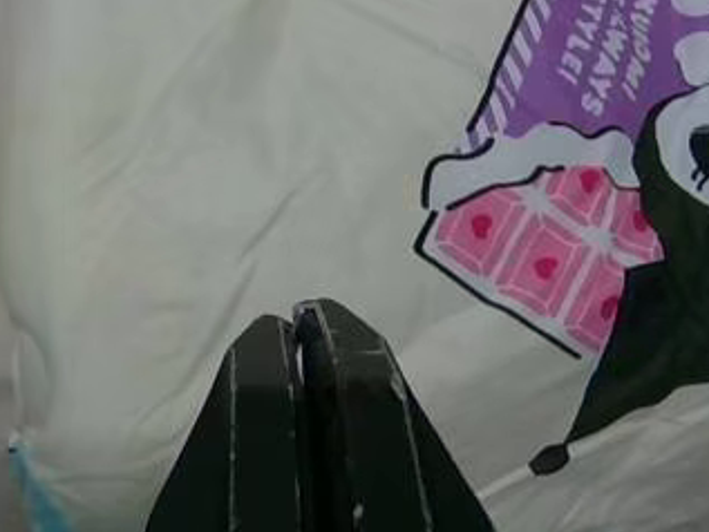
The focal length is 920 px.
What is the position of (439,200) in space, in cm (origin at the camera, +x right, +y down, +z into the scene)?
(3.0, -2.3, 33.9)

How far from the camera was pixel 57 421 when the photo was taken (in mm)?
296

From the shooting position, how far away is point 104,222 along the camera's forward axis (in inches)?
11.92

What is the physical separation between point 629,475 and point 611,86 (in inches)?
6.31

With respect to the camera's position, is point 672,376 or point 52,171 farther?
point 672,376

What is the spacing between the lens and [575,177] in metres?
0.359

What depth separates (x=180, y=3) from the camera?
0.336m

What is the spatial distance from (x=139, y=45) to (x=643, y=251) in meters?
0.203

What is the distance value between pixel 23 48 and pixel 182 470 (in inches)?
11.31

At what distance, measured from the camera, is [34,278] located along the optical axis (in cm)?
30.0

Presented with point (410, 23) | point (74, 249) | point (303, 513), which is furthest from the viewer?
point (410, 23)

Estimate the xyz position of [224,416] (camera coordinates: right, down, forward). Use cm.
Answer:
(-1.2, 1.4, 8.3)

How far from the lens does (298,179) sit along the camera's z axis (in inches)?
12.77

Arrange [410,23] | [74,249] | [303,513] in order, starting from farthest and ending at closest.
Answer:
[410,23]
[74,249]
[303,513]

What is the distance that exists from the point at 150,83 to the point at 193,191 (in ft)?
0.144

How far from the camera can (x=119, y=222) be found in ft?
0.997

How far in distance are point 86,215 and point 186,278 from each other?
0.132 feet

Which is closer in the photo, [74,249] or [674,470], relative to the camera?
[74,249]

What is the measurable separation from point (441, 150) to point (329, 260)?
0.061 metres

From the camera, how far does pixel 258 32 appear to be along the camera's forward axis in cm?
34.2

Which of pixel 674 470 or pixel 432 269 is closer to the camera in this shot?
pixel 432 269

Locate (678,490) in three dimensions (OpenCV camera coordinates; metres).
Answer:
(0.140, 0.098, 0.426)

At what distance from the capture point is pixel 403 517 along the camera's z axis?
0.071 m
